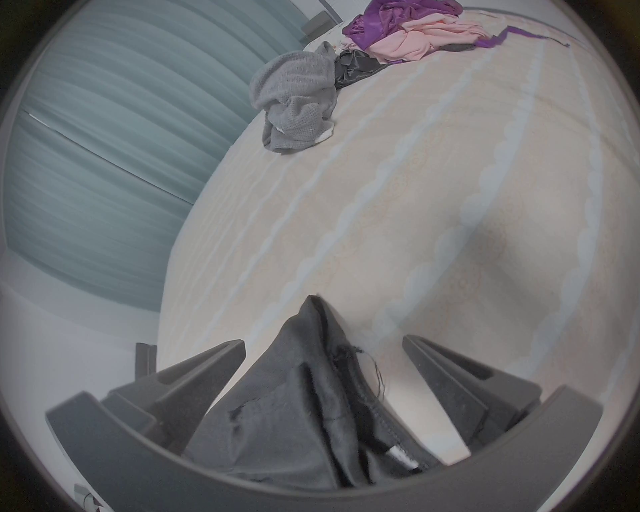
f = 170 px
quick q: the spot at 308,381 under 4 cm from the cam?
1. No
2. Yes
1
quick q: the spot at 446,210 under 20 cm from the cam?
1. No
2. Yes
2
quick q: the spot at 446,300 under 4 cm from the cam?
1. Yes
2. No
2
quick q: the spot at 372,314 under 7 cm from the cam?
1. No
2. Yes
1
